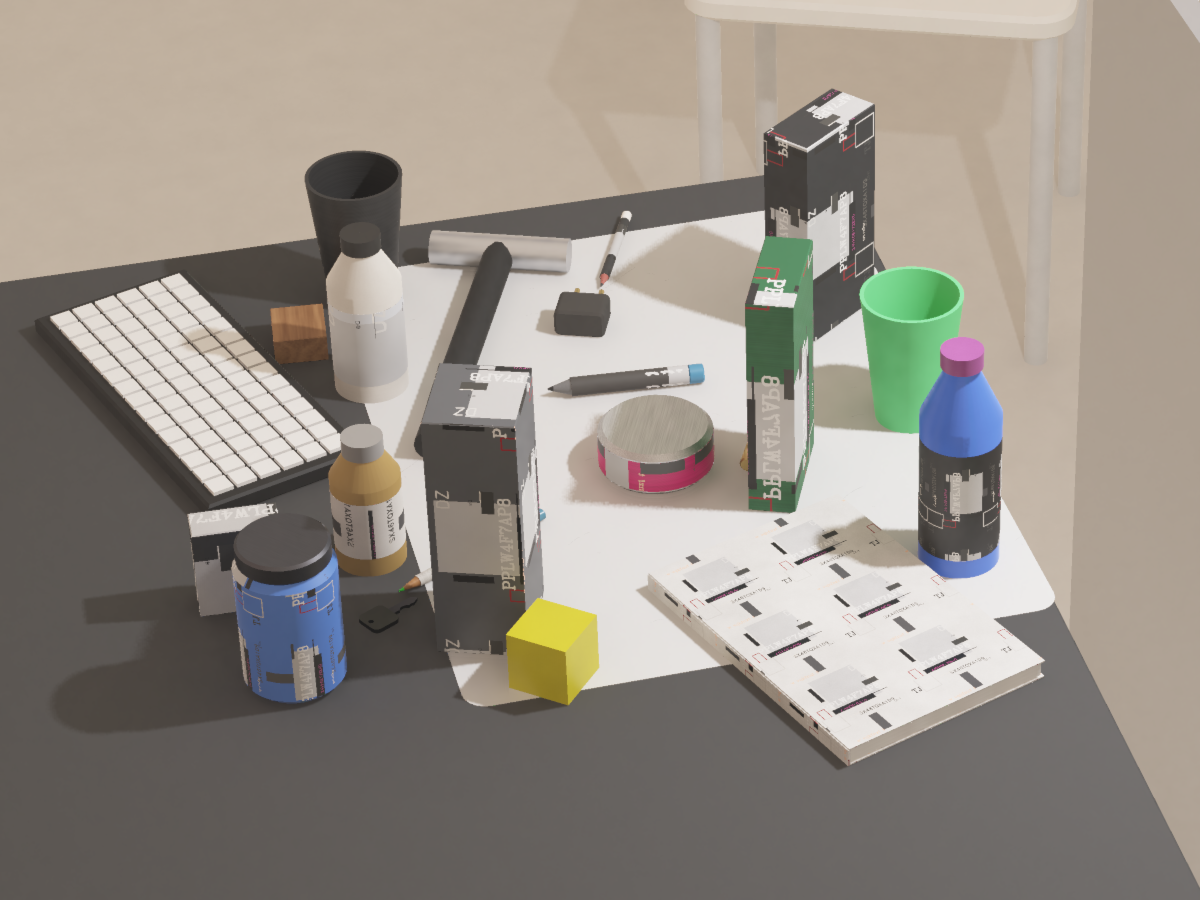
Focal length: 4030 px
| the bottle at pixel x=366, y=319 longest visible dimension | 0.14 meters |
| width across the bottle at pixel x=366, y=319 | 0.05 meters |
